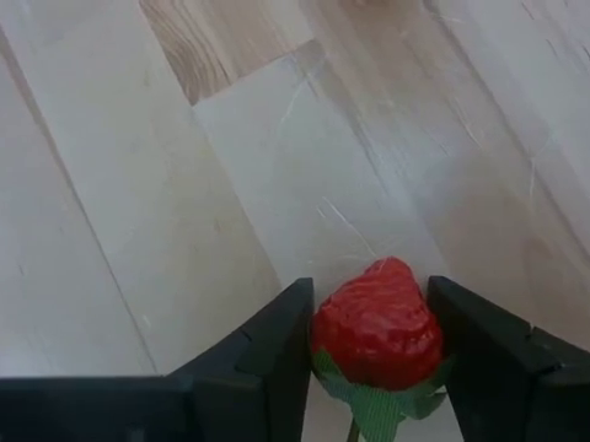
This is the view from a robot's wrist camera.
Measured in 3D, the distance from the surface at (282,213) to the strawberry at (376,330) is 47 millimeters.
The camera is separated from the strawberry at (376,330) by 82 millimeters.
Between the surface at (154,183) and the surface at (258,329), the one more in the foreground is the surface at (258,329).
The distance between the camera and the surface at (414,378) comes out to 80 millimeters.
